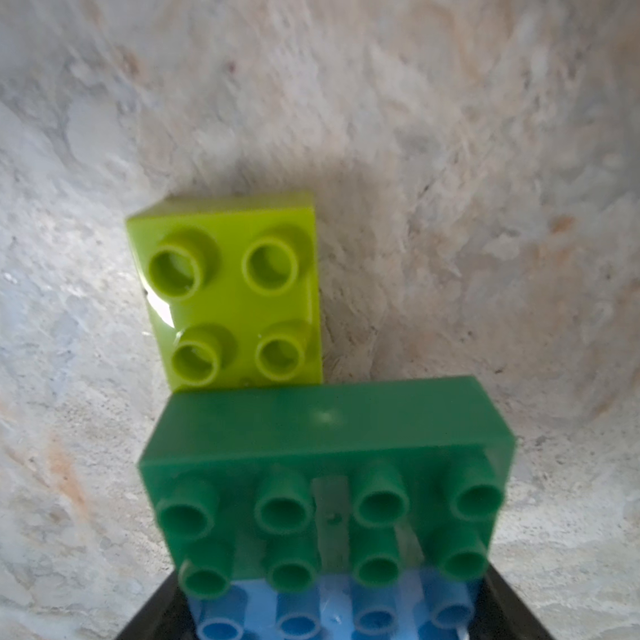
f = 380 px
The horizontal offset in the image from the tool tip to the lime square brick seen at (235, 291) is 0.016 m to the left.
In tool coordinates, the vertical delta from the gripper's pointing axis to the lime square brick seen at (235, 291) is 0.068 m up.
